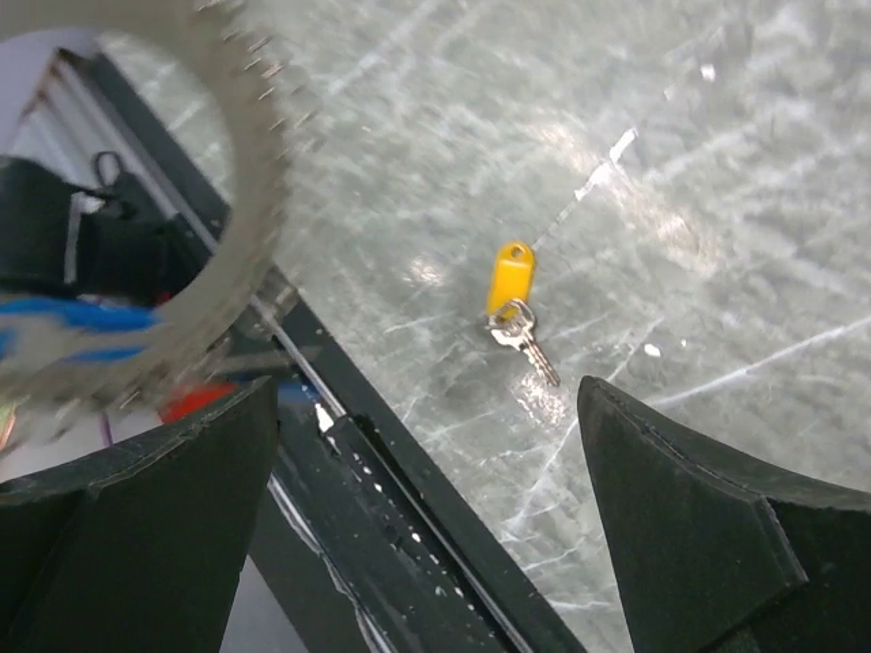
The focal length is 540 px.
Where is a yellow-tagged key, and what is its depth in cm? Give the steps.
Location: (515, 259)
Edge pixels: (493, 276), (531, 284)
Size in pixels = √((531 − 493)² + (284 − 276)²) = 39 px
Actual size ≈ 2.2 cm
Distance = focal length × actual size / size in pixels = 540 × 2.2 / 39 = 30.5 cm
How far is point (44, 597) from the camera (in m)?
0.065
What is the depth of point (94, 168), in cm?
50.9
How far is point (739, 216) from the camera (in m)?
0.254
